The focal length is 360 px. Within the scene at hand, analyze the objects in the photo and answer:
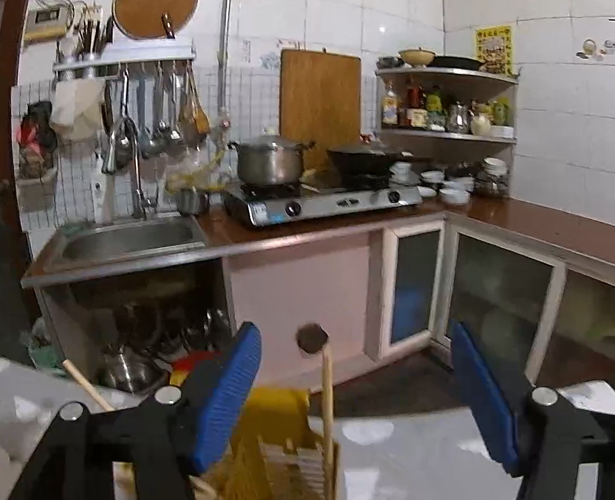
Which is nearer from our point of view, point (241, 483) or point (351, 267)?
point (241, 483)

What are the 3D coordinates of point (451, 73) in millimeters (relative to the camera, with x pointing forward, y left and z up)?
(1437, -665, 839)

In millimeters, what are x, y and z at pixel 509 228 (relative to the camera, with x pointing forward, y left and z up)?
(1145, -729, 74)

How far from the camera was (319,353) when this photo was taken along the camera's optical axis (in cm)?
136.9

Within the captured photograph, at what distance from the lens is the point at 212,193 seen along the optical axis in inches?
57.26

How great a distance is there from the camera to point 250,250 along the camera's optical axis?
1023mm

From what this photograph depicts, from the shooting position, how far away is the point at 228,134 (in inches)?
55.72

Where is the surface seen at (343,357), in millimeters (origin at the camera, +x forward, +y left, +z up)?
(1444, -141, -451)

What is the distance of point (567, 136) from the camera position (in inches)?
50.40

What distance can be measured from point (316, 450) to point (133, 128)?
1.254 m

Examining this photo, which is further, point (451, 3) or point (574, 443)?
point (451, 3)

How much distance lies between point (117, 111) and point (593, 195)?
2064 millimetres

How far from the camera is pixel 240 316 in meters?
1.124

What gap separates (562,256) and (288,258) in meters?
0.901

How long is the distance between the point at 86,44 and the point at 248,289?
3.655 feet

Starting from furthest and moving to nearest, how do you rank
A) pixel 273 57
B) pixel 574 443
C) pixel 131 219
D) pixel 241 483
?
1. pixel 273 57
2. pixel 131 219
3. pixel 241 483
4. pixel 574 443

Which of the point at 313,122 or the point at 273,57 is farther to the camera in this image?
the point at 313,122

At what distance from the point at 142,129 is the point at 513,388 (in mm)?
1441

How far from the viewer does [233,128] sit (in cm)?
144.5

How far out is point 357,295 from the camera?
1.364 m

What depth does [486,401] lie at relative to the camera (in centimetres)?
8.1

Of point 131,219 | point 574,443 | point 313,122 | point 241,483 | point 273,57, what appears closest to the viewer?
point 574,443

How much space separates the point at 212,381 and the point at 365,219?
1172mm
